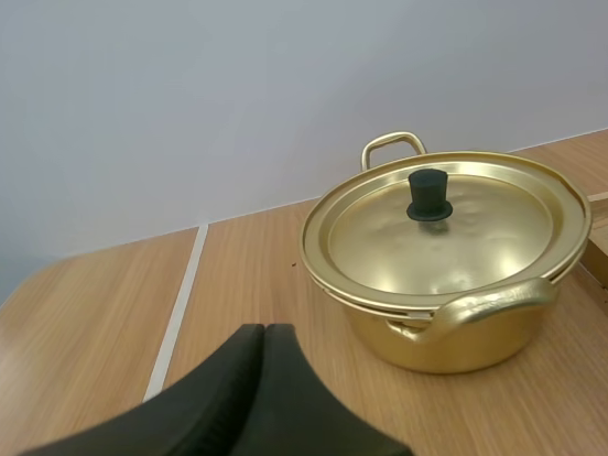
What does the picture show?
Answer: A gold-coloured pot sits on a wooden table in front of a plain pale wall, with a dark gripper at the bottom edge.
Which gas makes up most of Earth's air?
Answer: Nitrogen
Tell me how far into the scene the small black knob located at (427, 195) sits, measured from the camera. Measure in cm.
Answer: 24.7 cm
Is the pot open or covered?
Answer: The pot is covered with its lid.
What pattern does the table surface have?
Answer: It has a wood grain pattern.
